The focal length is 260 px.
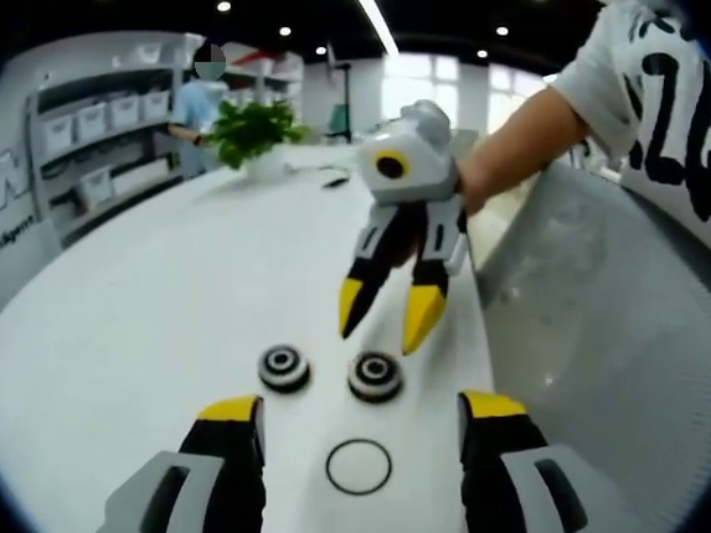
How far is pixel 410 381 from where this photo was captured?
0.657 feet

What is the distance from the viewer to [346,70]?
169.7 centimetres

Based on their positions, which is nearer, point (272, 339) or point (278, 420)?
point (278, 420)

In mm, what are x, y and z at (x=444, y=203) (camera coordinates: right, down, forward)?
(74, -52, 205)

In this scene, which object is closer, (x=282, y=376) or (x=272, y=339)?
(x=282, y=376)

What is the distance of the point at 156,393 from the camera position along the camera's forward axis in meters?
0.17

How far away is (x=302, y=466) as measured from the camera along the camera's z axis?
0.14 m

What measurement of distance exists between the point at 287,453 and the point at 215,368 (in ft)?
0.35

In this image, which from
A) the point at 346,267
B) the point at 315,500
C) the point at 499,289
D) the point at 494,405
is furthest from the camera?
the point at 346,267

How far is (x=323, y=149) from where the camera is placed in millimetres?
1582

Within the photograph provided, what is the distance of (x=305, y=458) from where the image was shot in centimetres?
14.2

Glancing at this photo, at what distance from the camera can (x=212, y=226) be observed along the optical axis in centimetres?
50.9

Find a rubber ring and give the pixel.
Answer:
(359,467)

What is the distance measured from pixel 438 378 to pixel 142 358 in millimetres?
298

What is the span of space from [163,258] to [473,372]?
50.7 cm

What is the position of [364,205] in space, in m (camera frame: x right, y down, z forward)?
(0.019, -0.137, 0.577)

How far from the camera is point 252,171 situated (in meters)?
0.80

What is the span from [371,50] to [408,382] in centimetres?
536.3
